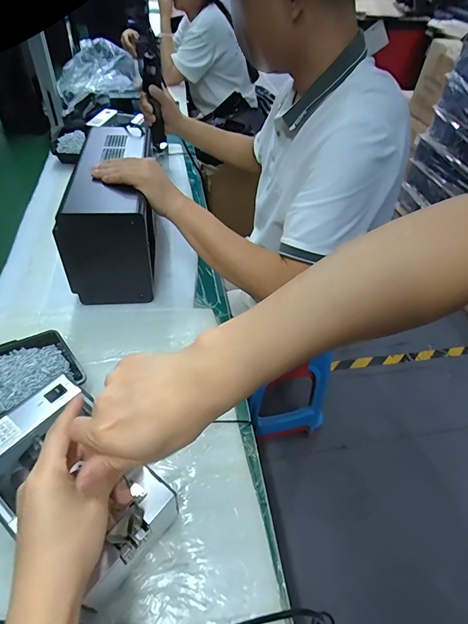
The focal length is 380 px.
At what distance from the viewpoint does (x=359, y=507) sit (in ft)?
4.354

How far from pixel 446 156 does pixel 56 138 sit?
180.1 centimetres

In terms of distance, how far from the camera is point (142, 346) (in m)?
0.640

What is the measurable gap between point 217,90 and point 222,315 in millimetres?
1578

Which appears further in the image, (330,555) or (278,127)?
(330,555)

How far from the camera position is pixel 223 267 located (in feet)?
2.076

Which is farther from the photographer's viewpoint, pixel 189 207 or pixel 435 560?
pixel 435 560

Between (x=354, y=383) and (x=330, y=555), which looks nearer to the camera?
(x=330, y=555)

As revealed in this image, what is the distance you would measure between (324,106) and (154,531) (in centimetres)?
66.1

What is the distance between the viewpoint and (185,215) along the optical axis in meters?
0.644

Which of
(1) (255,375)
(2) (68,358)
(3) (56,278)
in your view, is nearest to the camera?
(1) (255,375)

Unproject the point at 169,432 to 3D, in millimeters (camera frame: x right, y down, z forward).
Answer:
(-47, 89, 276)

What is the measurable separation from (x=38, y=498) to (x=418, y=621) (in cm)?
139.4

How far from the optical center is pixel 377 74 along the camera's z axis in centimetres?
60.6

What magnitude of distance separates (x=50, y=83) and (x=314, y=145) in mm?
927

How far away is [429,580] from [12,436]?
54.97 inches

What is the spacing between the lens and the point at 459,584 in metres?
1.183

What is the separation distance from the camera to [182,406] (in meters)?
0.272

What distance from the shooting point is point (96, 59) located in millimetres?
1264

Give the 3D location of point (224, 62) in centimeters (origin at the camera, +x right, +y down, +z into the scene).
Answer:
(-4.6, -115.1, 173.2)

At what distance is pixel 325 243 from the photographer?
1.965ft

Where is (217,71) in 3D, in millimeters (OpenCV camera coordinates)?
(-80, -1138, 1781)

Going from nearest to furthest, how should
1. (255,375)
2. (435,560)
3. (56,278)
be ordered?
1. (255,375)
2. (56,278)
3. (435,560)
